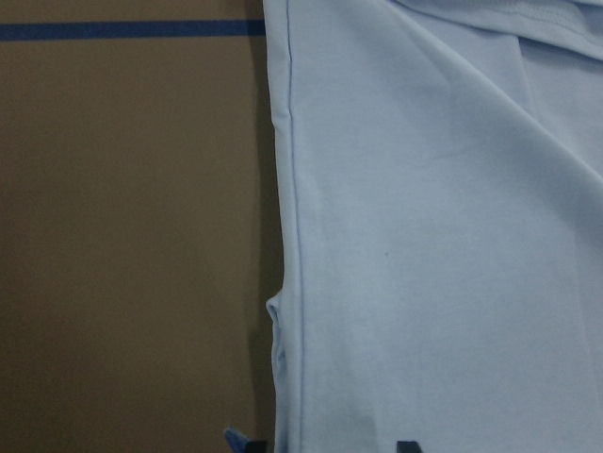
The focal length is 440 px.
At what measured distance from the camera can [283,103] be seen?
21.4 cm

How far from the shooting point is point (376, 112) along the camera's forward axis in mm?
221

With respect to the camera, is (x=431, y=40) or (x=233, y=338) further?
(x=431, y=40)

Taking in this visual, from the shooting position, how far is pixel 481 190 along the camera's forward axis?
21.4 cm

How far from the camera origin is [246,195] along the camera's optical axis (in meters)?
0.200

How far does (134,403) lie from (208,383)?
0.095ft

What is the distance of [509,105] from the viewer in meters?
0.227

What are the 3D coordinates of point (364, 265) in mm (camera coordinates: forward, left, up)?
(195, -28, -16)

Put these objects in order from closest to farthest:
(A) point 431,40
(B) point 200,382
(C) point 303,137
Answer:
(B) point 200,382
(C) point 303,137
(A) point 431,40

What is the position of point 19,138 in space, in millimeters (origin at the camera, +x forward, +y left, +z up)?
(194, 126, 40)

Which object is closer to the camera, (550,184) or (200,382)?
(200,382)

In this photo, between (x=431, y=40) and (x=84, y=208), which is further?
(x=431, y=40)

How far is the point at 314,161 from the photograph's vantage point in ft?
0.681

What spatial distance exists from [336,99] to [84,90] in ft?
0.394

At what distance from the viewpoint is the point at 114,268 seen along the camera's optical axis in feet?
0.601

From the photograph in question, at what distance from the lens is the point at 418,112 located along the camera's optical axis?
0.731 ft

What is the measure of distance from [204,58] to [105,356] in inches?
5.72

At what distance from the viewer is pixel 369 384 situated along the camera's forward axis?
0.180 m

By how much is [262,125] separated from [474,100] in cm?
11.0

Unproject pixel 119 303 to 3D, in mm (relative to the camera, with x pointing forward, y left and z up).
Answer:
(179, 75, -30)

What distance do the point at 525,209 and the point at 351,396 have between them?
123 millimetres

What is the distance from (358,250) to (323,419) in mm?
72

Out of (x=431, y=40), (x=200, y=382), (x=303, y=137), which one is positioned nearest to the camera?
(x=200, y=382)
